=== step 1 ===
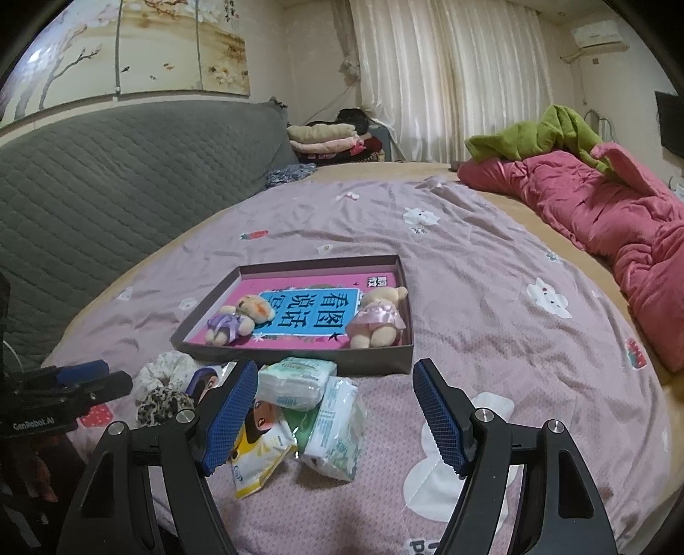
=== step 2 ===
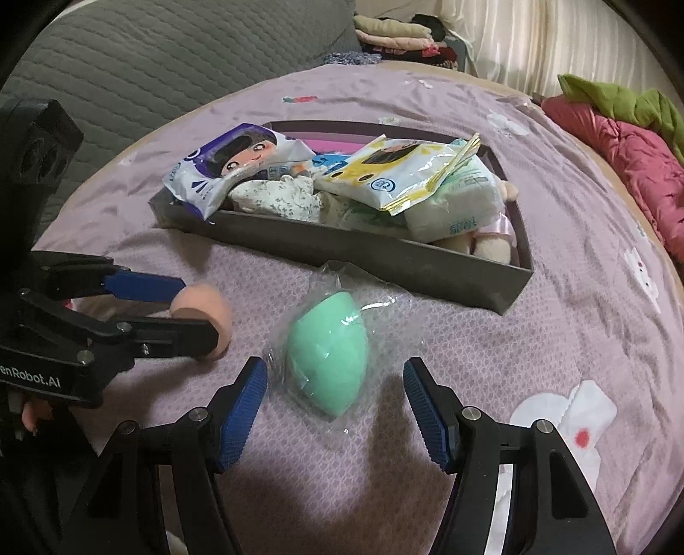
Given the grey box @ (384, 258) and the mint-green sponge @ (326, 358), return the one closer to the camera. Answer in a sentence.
When the grey box @ (384, 258) and the mint-green sponge @ (326, 358) are compared by distance to the camera, the closer is the mint-green sponge.
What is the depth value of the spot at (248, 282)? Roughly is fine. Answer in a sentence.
The estimated depth of the spot at (248, 282) from the camera is 0.17 m.
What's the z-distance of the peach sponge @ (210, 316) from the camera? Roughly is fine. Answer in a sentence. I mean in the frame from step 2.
The photo places the peach sponge @ (210, 316) at a depth of 0.13 m.
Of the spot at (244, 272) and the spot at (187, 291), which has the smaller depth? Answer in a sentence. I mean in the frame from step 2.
Of the spot at (244, 272) and the spot at (187, 291), the camera is closer to the spot at (187, 291).
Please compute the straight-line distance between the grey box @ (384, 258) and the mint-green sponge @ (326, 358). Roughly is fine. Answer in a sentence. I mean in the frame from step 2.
Measured in 3D, the distance from the grey box @ (384, 258) to the mint-green sponge @ (326, 358) is 0.07 m.
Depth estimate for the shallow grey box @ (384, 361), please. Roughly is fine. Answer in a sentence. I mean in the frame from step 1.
The shallow grey box @ (384, 361) sits 0.25 m from the camera.
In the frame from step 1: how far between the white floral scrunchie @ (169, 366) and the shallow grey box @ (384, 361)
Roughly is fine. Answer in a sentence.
A straight line from the white floral scrunchie @ (169, 366) to the shallow grey box @ (384, 361) would be 0.26 m long.
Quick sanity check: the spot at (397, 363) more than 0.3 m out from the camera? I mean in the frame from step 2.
No
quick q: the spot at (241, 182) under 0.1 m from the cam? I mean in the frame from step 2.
No
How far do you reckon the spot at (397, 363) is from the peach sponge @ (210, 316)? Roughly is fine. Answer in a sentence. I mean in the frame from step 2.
The straight-line distance between the spot at (397, 363) and the peach sponge @ (210, 316) is 0.10 m.
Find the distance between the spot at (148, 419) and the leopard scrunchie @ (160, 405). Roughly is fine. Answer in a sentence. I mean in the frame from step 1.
The straight-line distance between the spot at (148, 419) and the leopard scrunchie @ (160, 405) is 0.03 m.
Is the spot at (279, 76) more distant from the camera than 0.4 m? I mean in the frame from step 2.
Yes
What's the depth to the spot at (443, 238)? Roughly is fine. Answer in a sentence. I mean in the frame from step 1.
Looking through the camera, the spot at (443, 238) is about 0.52 m away.
